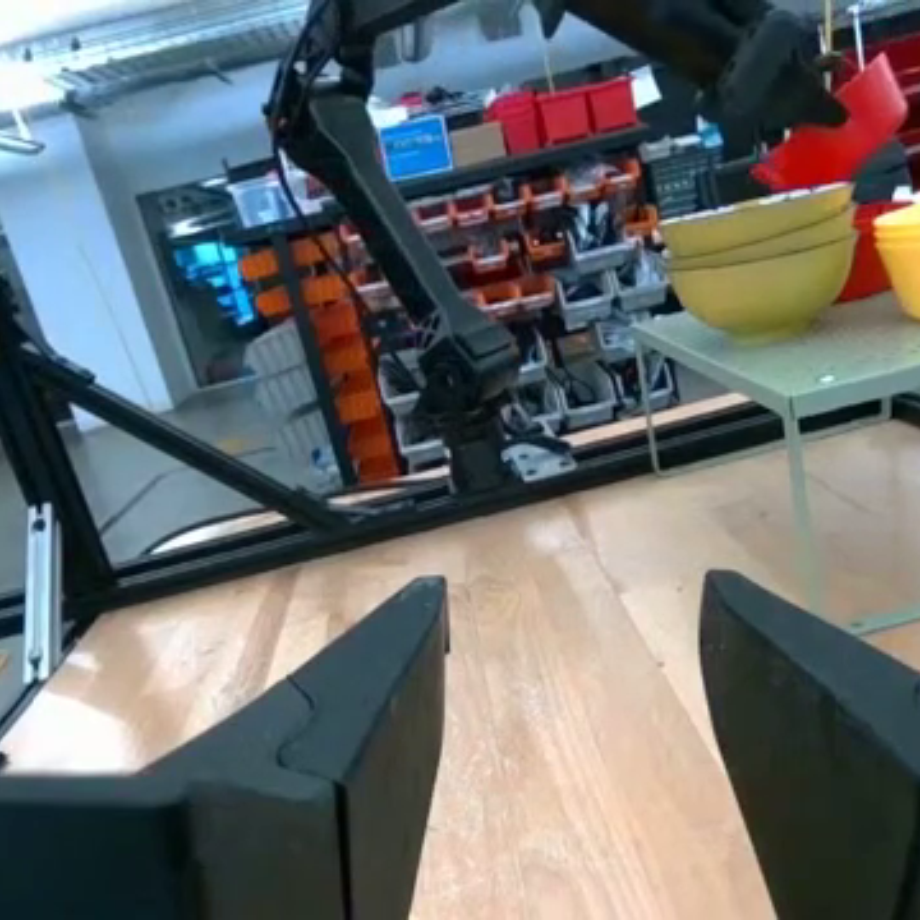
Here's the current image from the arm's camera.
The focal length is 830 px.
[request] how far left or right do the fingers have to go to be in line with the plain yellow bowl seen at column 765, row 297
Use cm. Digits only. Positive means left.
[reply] -15.3
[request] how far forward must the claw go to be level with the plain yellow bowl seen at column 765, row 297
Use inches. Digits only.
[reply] 15.5
